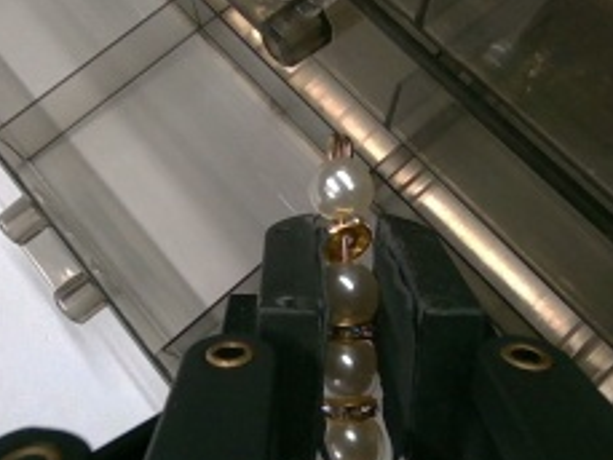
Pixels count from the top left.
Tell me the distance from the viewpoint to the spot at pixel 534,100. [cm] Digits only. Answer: 8.4
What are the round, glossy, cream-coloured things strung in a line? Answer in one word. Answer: Beads
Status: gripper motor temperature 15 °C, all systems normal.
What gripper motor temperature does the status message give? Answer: The gripper motor temperature is 15 °C.
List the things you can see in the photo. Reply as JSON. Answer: ["black gripper jaws", "string of pearl-like beads", "gold-coloured spacers", "clear plastic container", "shiny metallic rod or strip", "white surface"]
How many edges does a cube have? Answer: A cube has 12 edges.
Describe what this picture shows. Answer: A black gripper holds a string of pearl-like beads with gold-coloured spacers above a clear plastic container with a shiny metallic rod or strip beside it.
